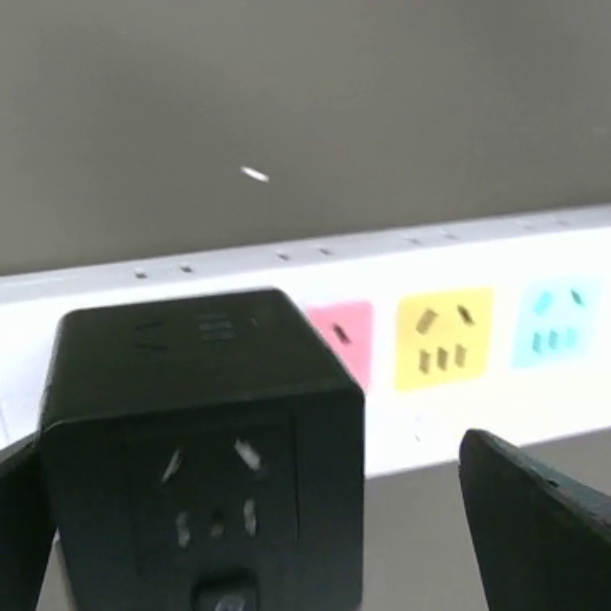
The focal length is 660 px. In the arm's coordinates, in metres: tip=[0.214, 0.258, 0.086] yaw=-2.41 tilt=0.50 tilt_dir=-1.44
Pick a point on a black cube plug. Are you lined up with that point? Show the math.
Black cube plug: pixel (204, 471)
Spot straight below the gripper: (262, 448)
Offset right in the picture: about -0.015 m
Offset up in the picture: about 0.004 m
Picture right, in the arm's axes = (cos(yaw), sin(yaw)) = (cos(-2.41), sin(-2.41)) = (-0.744, -0.668)
Picture up, in the arm's axes = (-sin(yaw), cos(yaw)) = (0.668, -0.744)
Move = offset right * picture right + offset up * picture up = -0.015 * (-0.744, -0.668) + 0.004 * (0.668, -0.744) = (0.014, 0.007) m
New position = tip + move = (0.214, 0.258) + (0.014, 0.007) = (0.228, 0.265) m
Distance to move = sqrt(0.014^2 + 0.007^2) = 0.016 m
Lined up (within 0.02 m)? 0.016 < 0.02, so yes
